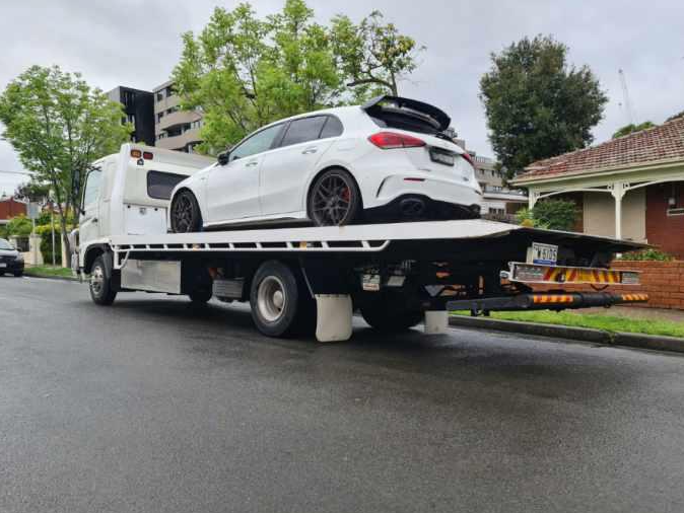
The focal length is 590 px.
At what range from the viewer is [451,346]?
7.01 m

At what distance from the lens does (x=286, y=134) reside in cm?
720

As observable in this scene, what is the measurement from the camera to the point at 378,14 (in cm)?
1878

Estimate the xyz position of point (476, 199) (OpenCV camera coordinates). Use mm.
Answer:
(1487, -634, 6580)

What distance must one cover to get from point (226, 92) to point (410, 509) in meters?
17.3

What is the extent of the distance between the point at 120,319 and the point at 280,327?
10.6ft

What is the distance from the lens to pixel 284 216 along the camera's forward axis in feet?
22.8

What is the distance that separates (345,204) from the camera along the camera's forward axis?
6.21m

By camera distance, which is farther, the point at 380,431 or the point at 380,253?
the point at 380,253

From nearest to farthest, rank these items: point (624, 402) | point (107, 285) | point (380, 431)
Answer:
point (380, 431)
point (624, 402)
point (107, 285)

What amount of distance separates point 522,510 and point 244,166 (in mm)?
5853

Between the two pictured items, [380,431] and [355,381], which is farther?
[355,381]

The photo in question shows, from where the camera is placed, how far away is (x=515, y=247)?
5.29m

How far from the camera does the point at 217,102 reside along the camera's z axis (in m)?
18.8

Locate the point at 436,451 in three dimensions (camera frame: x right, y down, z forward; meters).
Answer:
(0.54, 1.12, 3.37)

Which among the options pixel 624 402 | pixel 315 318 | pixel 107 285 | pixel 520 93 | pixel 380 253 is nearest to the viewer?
pixel 624 402

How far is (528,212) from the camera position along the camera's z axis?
1733 cm

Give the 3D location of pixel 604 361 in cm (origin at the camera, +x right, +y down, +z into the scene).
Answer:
(269, 108, 609)

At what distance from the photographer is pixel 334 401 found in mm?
4389

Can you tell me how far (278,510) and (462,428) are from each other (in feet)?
5.29

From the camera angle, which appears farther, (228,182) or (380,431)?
(228,182)

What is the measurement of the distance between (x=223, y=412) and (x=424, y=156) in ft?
10.9

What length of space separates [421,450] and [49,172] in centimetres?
2287
